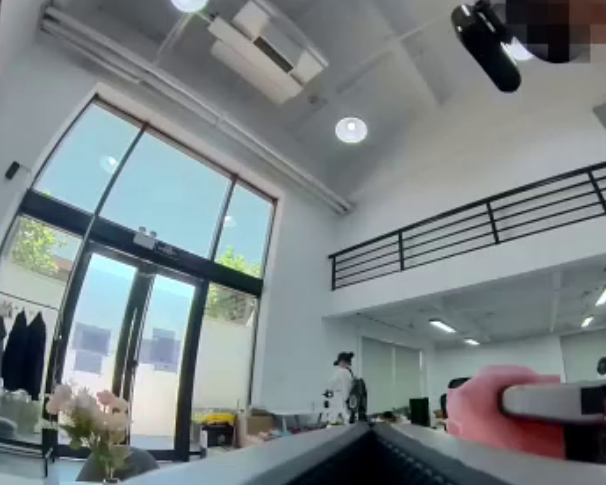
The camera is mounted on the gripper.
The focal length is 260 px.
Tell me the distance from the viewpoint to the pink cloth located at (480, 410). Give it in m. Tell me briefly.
Looks like 0.14 meters.
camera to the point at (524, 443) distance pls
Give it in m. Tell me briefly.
The camera is 0.11 meters from the point at (524, 443).
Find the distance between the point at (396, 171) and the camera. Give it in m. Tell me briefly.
Maybe 5.03 meters.
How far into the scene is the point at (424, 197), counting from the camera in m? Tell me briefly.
About 4.36 meters from the camera.
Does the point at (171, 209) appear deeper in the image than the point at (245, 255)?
no
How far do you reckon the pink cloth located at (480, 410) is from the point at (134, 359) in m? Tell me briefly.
That's roughly 3.68 meters.
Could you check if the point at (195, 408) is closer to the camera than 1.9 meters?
no
